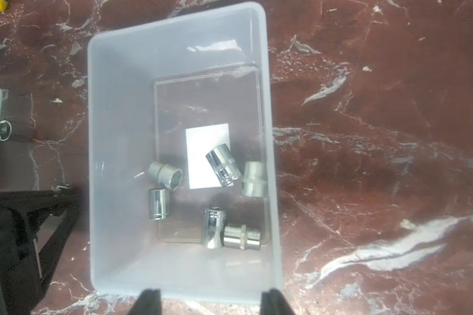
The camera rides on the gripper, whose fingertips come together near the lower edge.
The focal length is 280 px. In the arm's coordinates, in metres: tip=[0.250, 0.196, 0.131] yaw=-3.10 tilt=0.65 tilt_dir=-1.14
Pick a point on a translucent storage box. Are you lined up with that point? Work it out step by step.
Translucent storage box: pixel (118, 112)
Spot straight below the gripper: (251, 242)
Gap right in the picture ≈ -0.086 m
Gap up in the picture ≈ 0.082 m
Picture right, in the arm's axes = (cos(yaw), sin(yaw)) = (cos(-3.10), sin(-3.10)) = (-0.999, -0.042)
Picture up, in the arm's axes = (-sin(yaw), cos(yaw)) = (0.042, -0.999)
Move = gap right * picture right + gap up * picture up = -0.086 * (-0.999, -0.042) + 0.082 * (0.042, -0.999) = (0.089, -0.078) m
Target = tip + move = (0.250, 0.196) + (0.089, -0.078) = (0.339, 0.118) m
Distance to move = sqrt(0.089^2 + (-0.078)^2) = 0.118 m
Lined up (within 0.02 m)? 0.118 >= 0.02, so no
